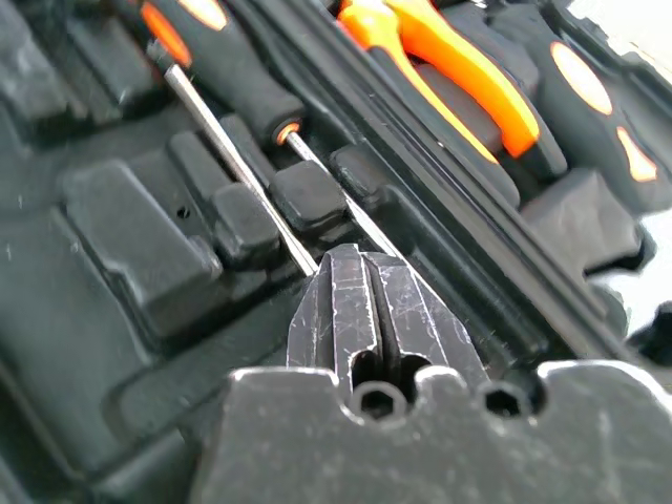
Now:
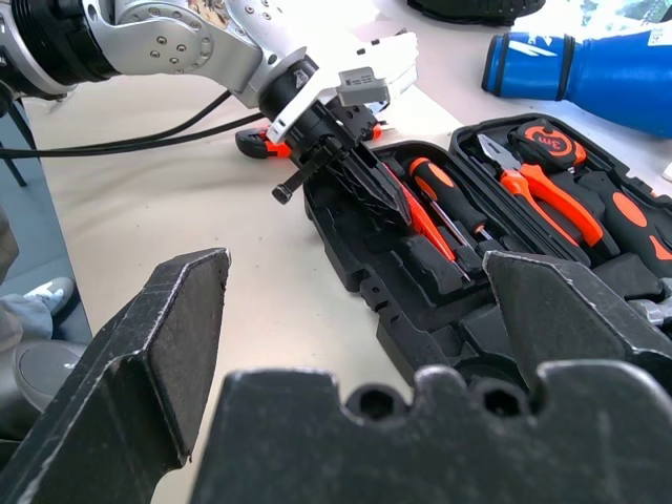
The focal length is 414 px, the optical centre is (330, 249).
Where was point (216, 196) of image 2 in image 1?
out of view
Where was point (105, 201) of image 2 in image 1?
out of view
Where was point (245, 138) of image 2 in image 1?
out of view
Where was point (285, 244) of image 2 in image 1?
out of view
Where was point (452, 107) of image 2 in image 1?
out of view
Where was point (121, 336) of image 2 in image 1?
on the gripper
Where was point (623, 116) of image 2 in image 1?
out of view
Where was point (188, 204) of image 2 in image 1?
out of view
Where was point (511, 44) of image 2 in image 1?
out of view
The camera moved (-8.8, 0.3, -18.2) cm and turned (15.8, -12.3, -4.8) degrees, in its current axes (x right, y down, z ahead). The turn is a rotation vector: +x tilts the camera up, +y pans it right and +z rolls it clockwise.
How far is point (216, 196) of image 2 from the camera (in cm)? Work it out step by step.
Match in image 1: out of view, so can't triangulate
Estimated depth ≈ 31.6 cm
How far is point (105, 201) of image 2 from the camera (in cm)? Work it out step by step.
Match in image 1: out of view, so can't triangulate
Estimated depth ≈ 30.4 cm
